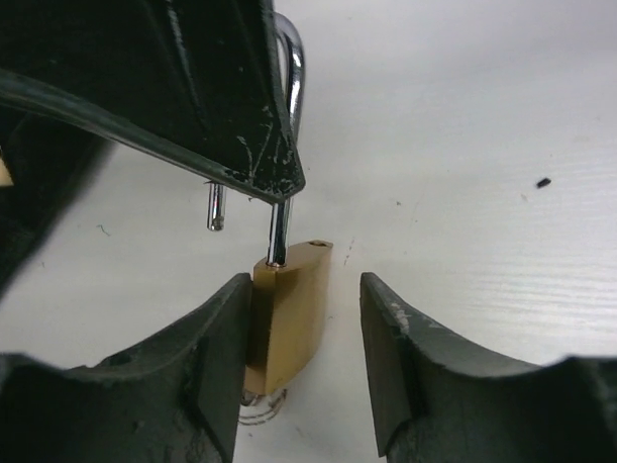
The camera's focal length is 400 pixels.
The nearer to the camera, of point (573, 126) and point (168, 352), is point (168, 352).
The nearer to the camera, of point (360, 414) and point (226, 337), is point (226, 337).
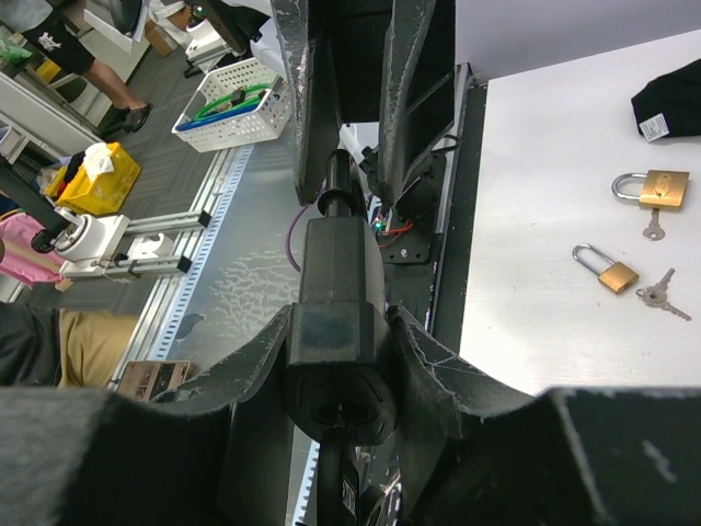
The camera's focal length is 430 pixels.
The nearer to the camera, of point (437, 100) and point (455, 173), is point (437, 100).
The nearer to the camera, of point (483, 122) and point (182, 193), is point (483, 122).
